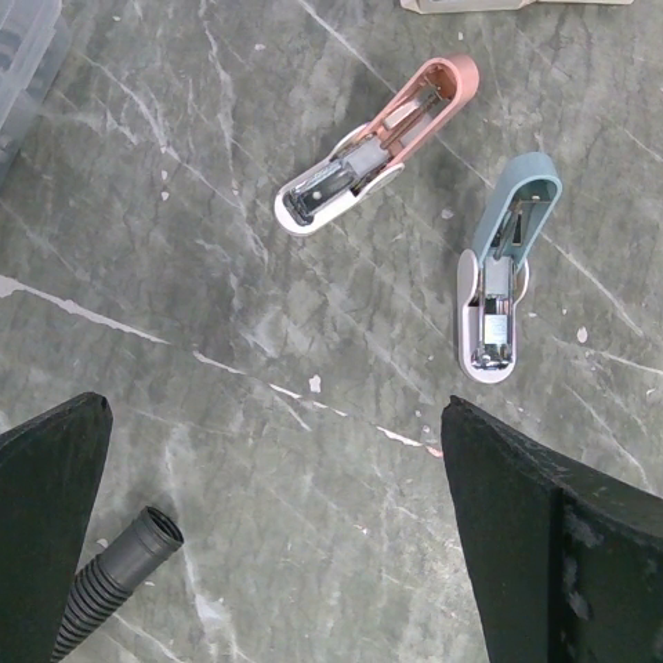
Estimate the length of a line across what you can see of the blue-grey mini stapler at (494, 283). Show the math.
Actual size ~ 11.0 cm
Edge pixels: (470, 376), (529, 153)
Size in the image = sqrt((529 - 470)**2 + (376 - 153)**2) = 231 px
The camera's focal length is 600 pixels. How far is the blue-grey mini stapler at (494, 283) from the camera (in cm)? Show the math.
Depth = focal length * actual size / size in the image = 600 * 11.0 / 231 = 28.6 cm
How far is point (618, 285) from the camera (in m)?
0.31
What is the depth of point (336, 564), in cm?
29.4
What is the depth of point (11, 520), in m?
0.10
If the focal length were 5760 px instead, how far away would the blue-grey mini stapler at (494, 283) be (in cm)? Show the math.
Depth = focal length * actual size / size in the image = 5760 * 11.0 / 231 = 274.3 cm
